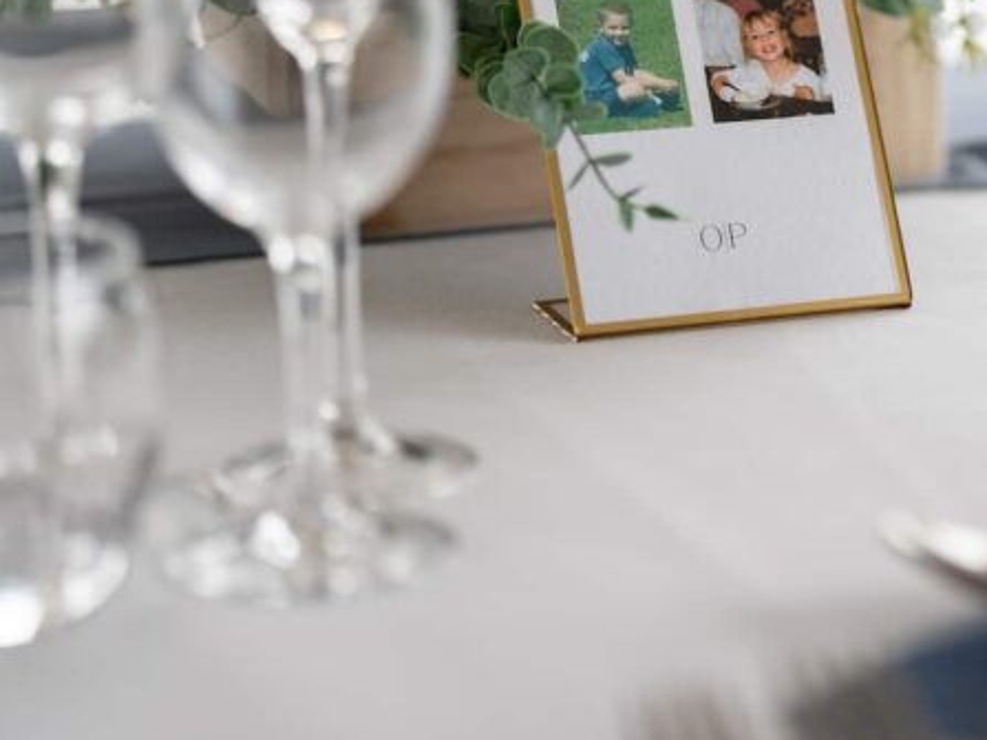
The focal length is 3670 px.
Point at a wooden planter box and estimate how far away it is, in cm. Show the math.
Location: (515, 164)
Edge pixels: (365, 222), (943, 91)
Apparent size = √((943 - 365)² + (222 - 91)²) = 593 px
True size ≈ 18.8 cm
Distance from the camera = focal length × true size / apparent size = 3670 × 18.8 / 593 = 116.4 cm
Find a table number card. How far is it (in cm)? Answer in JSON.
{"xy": [707, 87], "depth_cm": 105.8}
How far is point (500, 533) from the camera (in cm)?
85.5
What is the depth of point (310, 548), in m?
0.830
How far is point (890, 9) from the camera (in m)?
1.167
